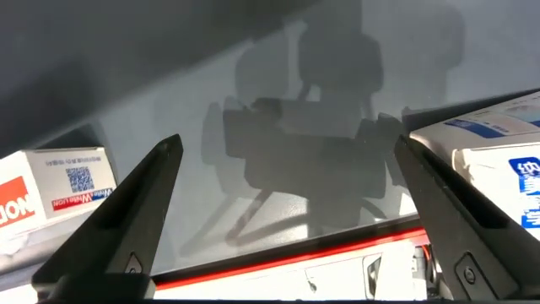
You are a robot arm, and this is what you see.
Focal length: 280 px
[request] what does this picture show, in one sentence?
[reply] it's a view past two dark gripper fingers of a grey surface with printed white packages on either side.
[request] Estimate the true distance between the point at (x=339, y=26) and the point at (x=280, y=148).
[reply] around 7.9 cm
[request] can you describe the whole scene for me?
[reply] two dark gripper fingers reach in from the bottom corners over a mostly empty grey surface covered in shadows. a white box with red and blue printing and a qr code sits on the left, and white packaging with blue printing is on the right. a red strip runs along the bottom edge, with some white and metallic parts below it.
[request] The point located at (x=337, y=203) — depth?
[reply] around 16.6 cm
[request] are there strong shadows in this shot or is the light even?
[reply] strong overlapping shadows
[request] For the log: distance between the point at (x=440, y=30) and the point located at (x=337, y=203)?
[reply] around 10.8 cm
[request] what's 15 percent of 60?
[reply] 15 percent of 60 is 9.
